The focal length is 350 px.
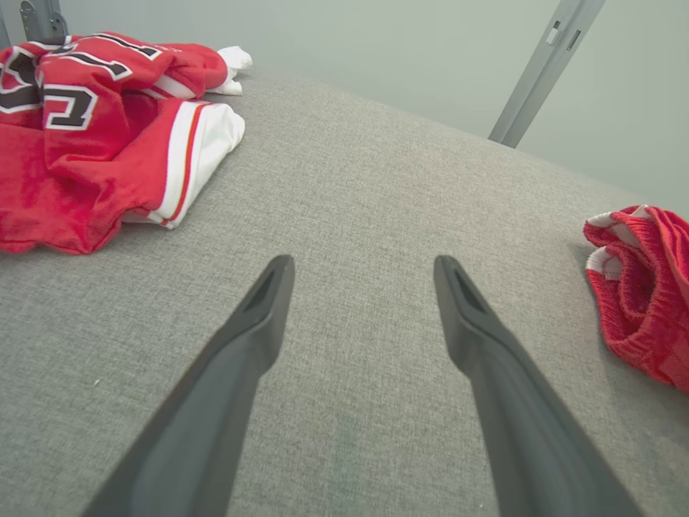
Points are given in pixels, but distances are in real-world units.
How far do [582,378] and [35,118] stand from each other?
33.6 cm

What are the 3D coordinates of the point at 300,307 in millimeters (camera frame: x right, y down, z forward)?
(-23, 25, 182)

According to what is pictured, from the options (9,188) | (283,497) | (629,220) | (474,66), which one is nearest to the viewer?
(283,497)

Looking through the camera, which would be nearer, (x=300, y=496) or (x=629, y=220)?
(x=300, y=496)

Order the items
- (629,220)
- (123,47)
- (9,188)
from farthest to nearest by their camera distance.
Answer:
(629,220)
(123,47)
(9,188)

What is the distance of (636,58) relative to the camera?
59.1 cm

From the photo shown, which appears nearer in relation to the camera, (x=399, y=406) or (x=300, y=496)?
(x=300, y=496)

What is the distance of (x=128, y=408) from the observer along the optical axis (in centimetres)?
14.1

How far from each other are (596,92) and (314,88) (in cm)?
59.0

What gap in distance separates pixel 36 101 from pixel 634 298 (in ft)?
1.273

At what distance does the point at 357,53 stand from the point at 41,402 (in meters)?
0.716

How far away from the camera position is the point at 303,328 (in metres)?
0.176

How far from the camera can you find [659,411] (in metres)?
0.189

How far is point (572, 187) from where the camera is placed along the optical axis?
0.368 m

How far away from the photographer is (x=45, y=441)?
12.9 centimetres

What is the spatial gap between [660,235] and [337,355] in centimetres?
21.7

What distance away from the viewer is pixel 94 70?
17.1cm

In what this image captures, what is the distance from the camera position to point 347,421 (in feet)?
0.507

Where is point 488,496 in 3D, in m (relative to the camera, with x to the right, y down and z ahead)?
(0.062, 0.102, 0.149)

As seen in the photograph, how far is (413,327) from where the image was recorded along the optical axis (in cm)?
18.9

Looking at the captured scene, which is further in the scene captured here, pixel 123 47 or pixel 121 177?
pixel 123 47

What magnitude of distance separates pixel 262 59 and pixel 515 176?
23.37 inches

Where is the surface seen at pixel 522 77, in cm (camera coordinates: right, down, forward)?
(34.3, -34.8, 64.5)
